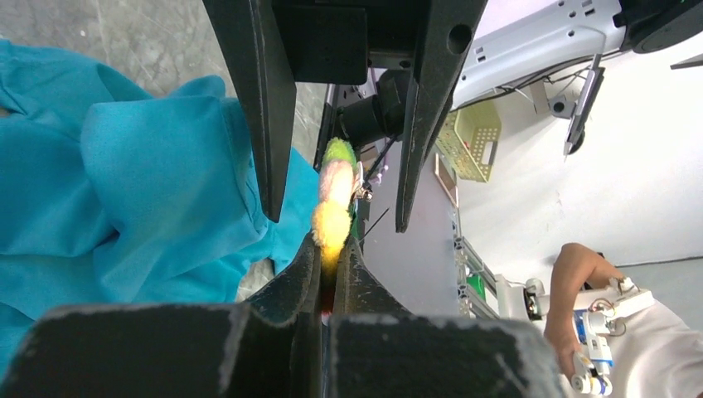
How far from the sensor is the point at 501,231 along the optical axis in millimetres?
1817

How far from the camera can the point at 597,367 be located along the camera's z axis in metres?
0.83

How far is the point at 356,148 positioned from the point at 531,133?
92.5 centimetres

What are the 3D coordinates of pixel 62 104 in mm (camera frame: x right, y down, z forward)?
(-178, -60, 219)

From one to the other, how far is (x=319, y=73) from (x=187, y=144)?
2.94 inches

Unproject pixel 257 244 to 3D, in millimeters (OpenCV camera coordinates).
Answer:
(-79, 36, 302)

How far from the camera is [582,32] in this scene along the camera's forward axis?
36.3 cm

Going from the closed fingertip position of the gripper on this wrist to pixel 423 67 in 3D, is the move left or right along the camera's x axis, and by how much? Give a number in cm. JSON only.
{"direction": "right", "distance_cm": 3.2}

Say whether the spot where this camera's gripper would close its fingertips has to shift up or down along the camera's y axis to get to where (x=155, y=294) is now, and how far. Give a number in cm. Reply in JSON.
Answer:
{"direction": "down", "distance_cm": 4.5}

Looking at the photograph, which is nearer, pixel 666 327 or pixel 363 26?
pixel 363 26

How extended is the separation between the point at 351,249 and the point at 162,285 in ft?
0.58

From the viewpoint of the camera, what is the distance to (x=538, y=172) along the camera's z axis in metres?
1.39

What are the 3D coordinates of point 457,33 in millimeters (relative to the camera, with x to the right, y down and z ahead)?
(37, -59, 124)

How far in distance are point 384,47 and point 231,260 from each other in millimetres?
215

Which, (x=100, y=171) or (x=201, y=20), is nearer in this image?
(x=100, y=171)

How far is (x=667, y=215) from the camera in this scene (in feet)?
5.31

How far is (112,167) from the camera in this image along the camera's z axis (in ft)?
0.51

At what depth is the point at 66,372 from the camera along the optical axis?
0.098 ft

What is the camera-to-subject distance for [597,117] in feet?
3.79

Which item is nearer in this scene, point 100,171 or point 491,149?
point 100,171

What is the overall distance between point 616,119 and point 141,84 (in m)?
1.38

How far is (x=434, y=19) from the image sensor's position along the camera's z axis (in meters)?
0.12

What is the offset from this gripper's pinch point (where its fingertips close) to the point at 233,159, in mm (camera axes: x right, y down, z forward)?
(-56, -39, 39)

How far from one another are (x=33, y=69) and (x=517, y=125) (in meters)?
1.23

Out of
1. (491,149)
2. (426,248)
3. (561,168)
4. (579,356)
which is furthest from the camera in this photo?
(561,168)

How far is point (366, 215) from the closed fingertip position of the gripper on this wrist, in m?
0.38

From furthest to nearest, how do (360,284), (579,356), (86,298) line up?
(579,356)
(86,298)
(360,284)
